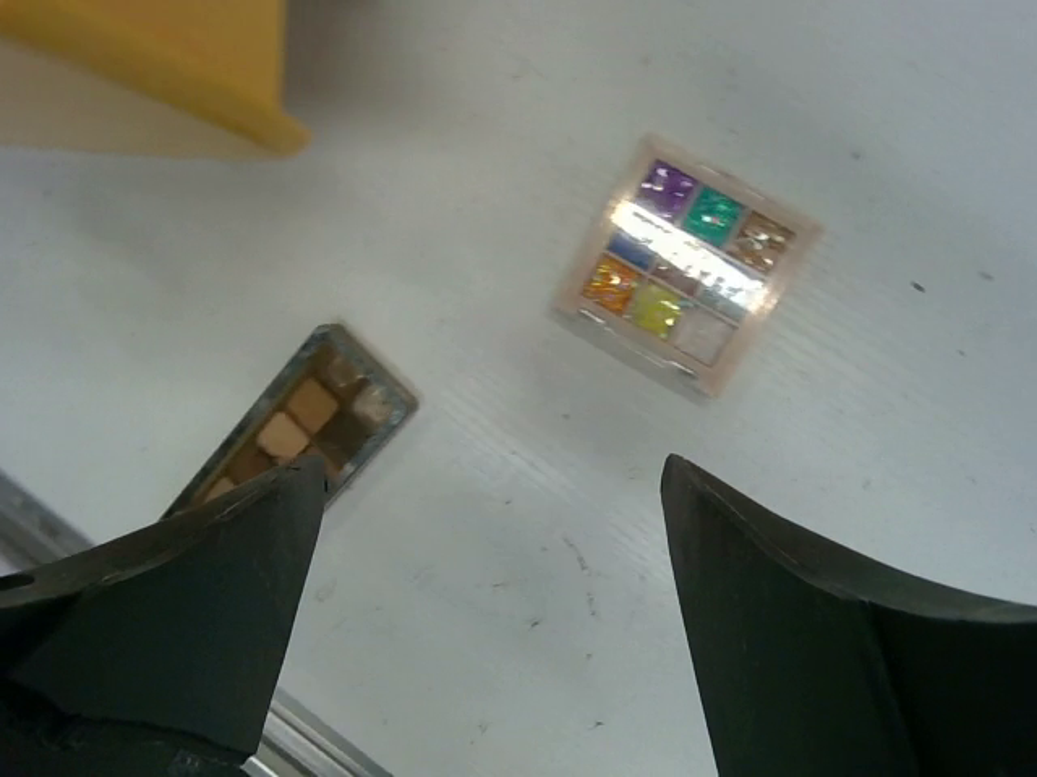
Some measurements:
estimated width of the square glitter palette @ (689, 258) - 71mm.
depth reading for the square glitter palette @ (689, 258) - 234mm.
